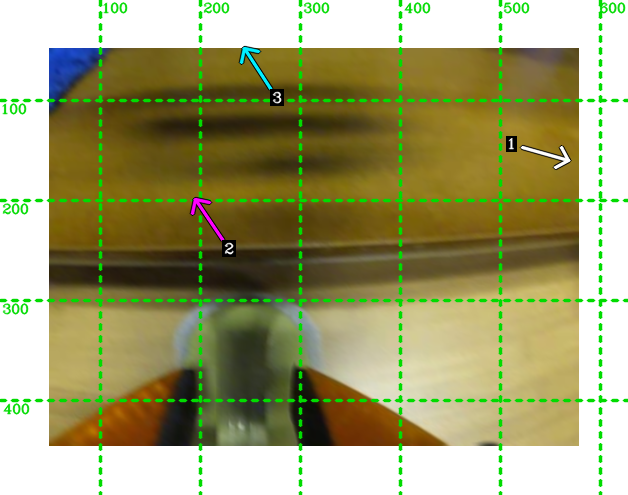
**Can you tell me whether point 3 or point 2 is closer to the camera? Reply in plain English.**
Point 2.

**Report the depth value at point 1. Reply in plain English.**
12.1 centimetres or so.

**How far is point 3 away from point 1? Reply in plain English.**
Roughly 14.0 centimetres in a straight line.

